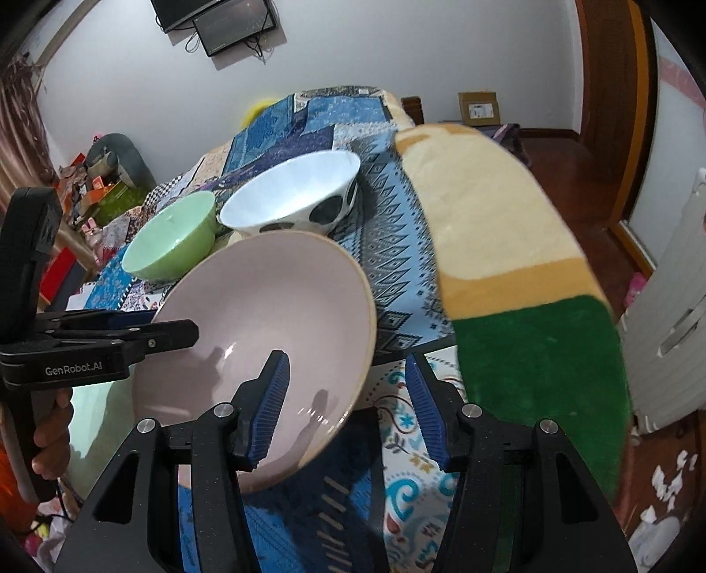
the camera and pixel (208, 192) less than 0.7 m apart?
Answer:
Yes.
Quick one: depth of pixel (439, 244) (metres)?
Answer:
It's 0.18 m away.
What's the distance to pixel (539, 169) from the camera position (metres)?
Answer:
1.15 m, roughly.
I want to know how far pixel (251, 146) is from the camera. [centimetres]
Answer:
I'd estimate 66 cm.
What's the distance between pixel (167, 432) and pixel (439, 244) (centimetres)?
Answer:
That's roughly 18 cm.
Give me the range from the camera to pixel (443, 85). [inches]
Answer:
That's 45 in.
